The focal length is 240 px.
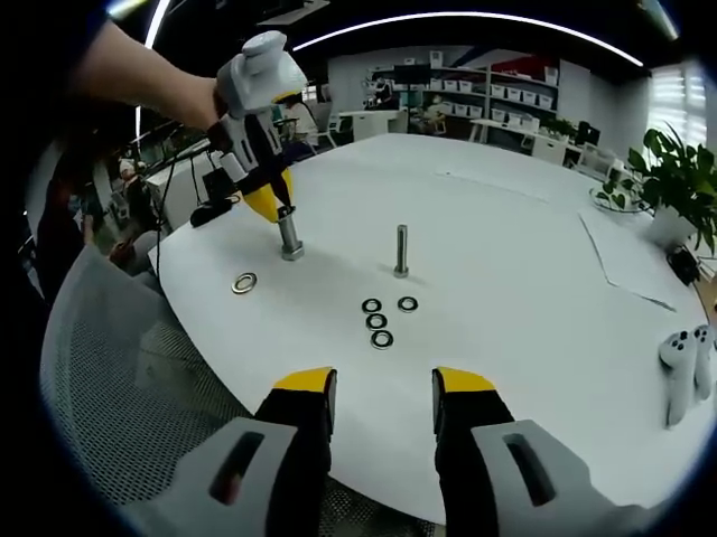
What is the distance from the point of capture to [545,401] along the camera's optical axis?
131 millimetres

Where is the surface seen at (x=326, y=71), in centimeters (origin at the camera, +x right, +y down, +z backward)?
(-116.8, -496.6, -440.2)

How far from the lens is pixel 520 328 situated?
19.1cm

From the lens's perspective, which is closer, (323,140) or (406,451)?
(406,451)

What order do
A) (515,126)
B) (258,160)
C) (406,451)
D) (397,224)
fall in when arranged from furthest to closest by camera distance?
(515,126)
(397,224)
(258,160)
(406,451)

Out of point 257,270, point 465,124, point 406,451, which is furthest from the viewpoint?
point 465,124

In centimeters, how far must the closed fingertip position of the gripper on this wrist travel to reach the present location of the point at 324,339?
9.3

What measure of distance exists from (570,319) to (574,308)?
2.2cm

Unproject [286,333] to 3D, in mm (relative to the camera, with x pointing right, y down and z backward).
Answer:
(-82, 65, -207)

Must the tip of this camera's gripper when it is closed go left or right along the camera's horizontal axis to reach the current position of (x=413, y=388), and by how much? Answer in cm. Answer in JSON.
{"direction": "right", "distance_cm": 2.0}

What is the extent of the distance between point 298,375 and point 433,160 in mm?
679

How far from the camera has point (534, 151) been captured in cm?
201.8

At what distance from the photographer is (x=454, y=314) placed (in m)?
0.214

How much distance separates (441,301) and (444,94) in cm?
567.3

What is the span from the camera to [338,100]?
486.3cm

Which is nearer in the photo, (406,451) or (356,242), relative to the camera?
(406,451)

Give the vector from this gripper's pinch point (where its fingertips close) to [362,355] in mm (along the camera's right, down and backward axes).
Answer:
(-20, 20, -60)

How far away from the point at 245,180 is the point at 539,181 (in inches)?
27.71

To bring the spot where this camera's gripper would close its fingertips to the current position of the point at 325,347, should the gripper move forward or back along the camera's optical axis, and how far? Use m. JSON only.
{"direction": "forward", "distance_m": 0.068}

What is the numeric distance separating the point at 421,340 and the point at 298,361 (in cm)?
10.8

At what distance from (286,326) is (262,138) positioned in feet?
0.680

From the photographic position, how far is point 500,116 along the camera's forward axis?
3.645m

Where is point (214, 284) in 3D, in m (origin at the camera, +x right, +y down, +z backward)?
(-0.212, 0.025, -0.266)

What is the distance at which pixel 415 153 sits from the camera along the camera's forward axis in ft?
2.300

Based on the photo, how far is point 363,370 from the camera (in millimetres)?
176

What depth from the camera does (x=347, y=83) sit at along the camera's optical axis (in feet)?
14.777

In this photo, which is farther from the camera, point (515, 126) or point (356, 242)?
point (515, 126)
